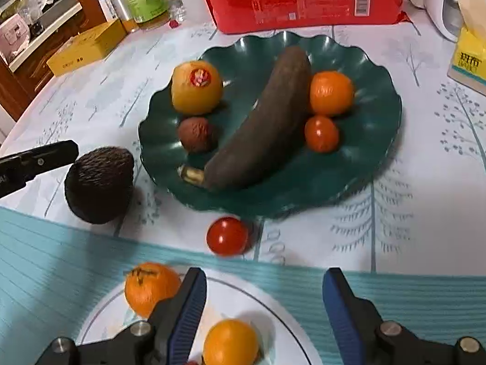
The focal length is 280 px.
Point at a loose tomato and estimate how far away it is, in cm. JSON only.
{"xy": [227, 236], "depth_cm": 18.0}
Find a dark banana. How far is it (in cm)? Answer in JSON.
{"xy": [263, 128], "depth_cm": 19.2}
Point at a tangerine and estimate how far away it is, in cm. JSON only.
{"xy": [150, 287], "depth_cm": 15.8}
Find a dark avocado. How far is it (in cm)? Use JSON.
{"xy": [100, 184], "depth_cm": 18.1}
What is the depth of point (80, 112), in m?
0.346
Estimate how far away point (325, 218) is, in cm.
19.8
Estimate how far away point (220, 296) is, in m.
0.182
